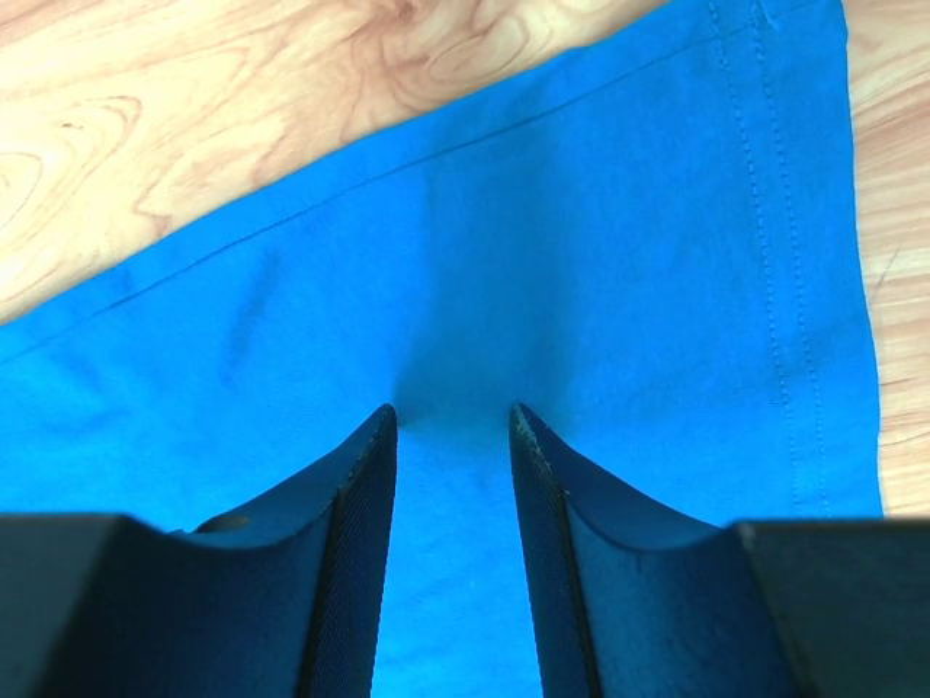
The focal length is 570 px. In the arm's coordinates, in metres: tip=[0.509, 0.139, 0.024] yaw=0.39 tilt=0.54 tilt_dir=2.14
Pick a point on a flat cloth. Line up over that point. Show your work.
Flat cloth: at (581, 263)
Where the gripper would land: (456, 417)
Gap right in the picture ≈ 0.030 m
Gap up in the picture ≈ 0.043 m
Picture right, in the arm's axes = (cos(yaw), sin(yaw)) = (cos(0.39), sin(0.39)) = (0.925, 0.380)
Picture up, in the arm's axes = (-sin(yaw), cos(yaw)) = (-0.380, 0.925)
Move = gap right * picture right + gap up * picture up = 0.030 * (0.925, 0.380) + 0.043 * (-0.380, 0.925) = (0.011, 0.051) m
New position = tip + move = (0.509, 0.139) + (0.011, 0.051) = (0.520, 0.190) m
Length of the move = sqrt(0.011^2 + 0.051^2) = 0.052 m
Lined up before the move (within 0.02 m)? 0.052 >= 0.02, so no
